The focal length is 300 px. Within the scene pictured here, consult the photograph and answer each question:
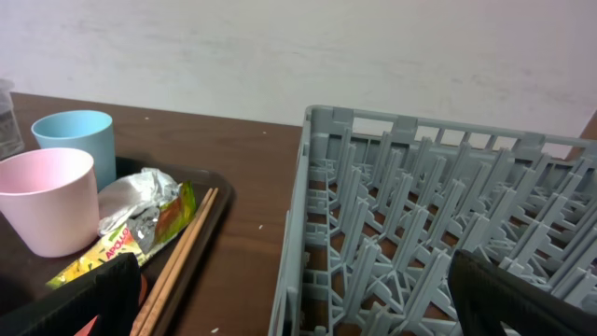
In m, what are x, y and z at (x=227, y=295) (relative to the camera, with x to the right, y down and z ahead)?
(-0.062, 0.115, 0.271)

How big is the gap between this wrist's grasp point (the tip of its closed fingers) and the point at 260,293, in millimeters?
201

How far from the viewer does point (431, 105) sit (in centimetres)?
58.0

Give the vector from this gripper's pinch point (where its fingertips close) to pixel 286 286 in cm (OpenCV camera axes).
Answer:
(-0.5, 3.1, 7.1)

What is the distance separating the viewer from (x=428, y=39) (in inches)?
20.57

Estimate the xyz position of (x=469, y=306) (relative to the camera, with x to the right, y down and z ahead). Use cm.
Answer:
(4.7, 3.8, 8.1)

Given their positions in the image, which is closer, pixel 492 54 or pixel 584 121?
pixel 492 54

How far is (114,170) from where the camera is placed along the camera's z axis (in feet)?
1.221

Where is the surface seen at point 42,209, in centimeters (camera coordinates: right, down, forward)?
(-20.2, 3.4, 23.9)

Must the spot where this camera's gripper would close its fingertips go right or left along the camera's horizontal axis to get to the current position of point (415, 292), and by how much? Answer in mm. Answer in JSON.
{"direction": "right", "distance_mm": 99}

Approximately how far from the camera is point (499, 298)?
2.75 inches

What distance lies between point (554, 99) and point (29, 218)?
786 mm

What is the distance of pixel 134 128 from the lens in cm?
53.2

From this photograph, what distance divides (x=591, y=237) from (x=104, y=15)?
0.746 m

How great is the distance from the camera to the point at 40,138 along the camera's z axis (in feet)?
1.001

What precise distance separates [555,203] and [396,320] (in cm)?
21.0

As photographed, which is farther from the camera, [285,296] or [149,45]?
[149,45]

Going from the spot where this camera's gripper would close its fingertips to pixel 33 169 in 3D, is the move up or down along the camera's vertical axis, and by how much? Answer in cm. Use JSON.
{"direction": "up", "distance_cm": 3.2}

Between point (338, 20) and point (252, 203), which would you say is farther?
point (338, 20)

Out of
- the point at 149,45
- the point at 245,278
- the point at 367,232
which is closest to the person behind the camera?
the point at 245,278

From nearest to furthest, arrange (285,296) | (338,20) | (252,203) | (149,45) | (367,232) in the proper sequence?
(285,296)
(367,232)
(252,203)
(338,20)
(149,45)

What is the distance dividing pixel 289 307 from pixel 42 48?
692 millimetres

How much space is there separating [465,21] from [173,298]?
0.586 metres

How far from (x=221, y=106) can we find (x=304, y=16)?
23.1cm

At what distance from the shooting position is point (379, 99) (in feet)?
1.900

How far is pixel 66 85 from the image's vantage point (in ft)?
1.974

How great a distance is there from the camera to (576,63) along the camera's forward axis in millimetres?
528
